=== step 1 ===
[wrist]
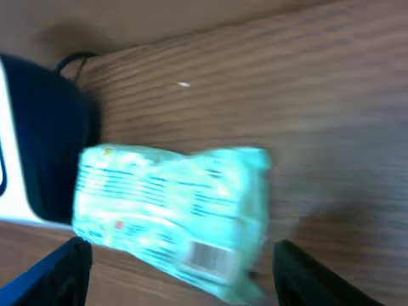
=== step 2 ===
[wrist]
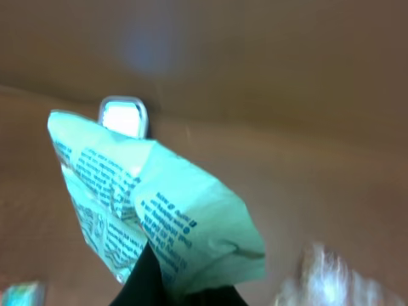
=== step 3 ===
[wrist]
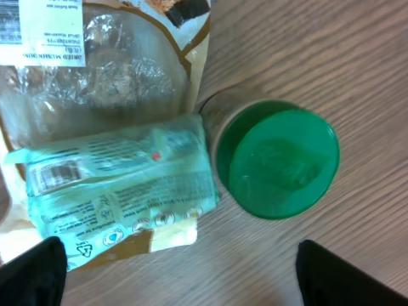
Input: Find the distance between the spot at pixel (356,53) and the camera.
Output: 234 millimeters.
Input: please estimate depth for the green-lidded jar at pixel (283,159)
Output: 151 millimeters.
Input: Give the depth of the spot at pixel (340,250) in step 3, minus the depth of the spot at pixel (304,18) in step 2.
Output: -48 millimeters.
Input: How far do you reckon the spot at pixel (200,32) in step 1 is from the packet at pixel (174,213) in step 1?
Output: 125 millimeters.
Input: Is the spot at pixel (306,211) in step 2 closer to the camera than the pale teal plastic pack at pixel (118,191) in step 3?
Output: No.
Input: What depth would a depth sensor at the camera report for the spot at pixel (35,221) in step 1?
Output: 171 millimeters.
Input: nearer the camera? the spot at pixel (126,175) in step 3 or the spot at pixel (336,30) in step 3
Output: The spot at pixel (126,175) in step 3.
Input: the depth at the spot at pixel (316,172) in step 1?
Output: 146 millimeters.
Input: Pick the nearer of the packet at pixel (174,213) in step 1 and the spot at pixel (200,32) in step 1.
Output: The packet at pixel (174,213) in step 1.
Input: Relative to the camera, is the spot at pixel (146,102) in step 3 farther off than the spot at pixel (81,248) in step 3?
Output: Yes.
